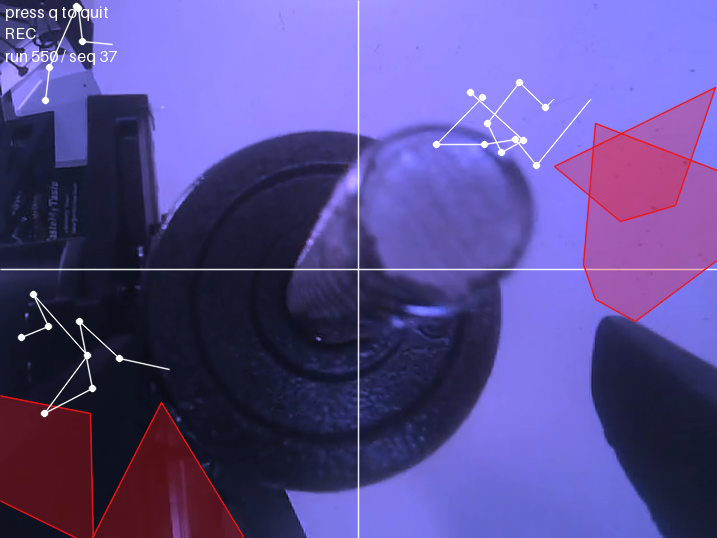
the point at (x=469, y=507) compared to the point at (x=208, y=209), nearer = the point at (x=208, y=209)
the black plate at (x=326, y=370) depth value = 0.100 meters
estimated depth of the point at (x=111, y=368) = 0.089 meters
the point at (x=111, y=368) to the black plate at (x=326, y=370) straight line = 0.036 meters
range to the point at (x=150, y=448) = 0.104 meters
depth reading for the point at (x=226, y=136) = 0.466 meters
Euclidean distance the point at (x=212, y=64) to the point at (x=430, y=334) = 0.436 meters
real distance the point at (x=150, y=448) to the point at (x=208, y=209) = 0.046 meters
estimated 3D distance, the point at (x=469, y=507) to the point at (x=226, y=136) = 0.339 meters
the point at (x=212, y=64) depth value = 0.480 meters
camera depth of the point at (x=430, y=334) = 0.106 meters
